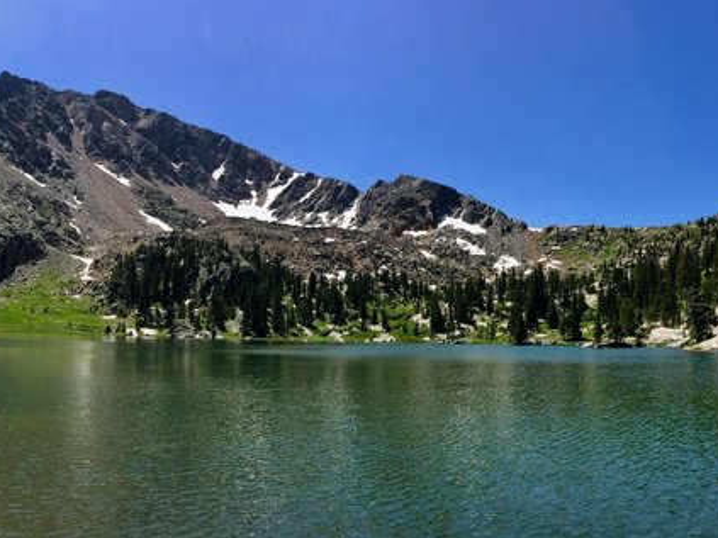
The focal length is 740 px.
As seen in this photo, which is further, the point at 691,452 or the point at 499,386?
the point at 499,386

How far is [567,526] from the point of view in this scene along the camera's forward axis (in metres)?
27.7

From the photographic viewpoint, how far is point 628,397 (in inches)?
2661

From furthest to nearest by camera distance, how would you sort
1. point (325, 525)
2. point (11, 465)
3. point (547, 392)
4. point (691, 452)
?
point (547, 392), point (691, 452), point (11, 465), point (325, 525)

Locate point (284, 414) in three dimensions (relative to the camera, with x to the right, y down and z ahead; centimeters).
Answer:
(-553, 1062, 5350)

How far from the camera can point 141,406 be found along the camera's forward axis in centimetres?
5545

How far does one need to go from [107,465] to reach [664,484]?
2526cm

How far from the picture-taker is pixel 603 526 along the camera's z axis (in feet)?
91.8

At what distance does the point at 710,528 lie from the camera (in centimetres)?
2843

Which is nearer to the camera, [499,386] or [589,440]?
[589,440]

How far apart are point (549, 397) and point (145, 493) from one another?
45775mm

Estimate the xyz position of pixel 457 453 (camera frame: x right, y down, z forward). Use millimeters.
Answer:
(5061, 9851, 40524)

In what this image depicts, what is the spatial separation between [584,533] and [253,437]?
849 inches

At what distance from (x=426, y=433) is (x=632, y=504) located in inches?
654

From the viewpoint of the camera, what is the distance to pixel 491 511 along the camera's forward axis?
96.0 feet

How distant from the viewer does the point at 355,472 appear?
35.0 meters

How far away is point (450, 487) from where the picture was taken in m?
32.9

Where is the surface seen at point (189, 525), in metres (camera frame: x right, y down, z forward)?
(-5.96, 8.99, 25.34)

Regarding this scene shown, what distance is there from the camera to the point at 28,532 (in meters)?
23.1

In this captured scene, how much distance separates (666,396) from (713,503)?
39021mm

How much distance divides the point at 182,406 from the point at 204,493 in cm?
2765

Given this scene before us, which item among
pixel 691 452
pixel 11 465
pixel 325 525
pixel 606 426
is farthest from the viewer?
pixel 606 426

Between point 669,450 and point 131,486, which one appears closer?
point 131,486
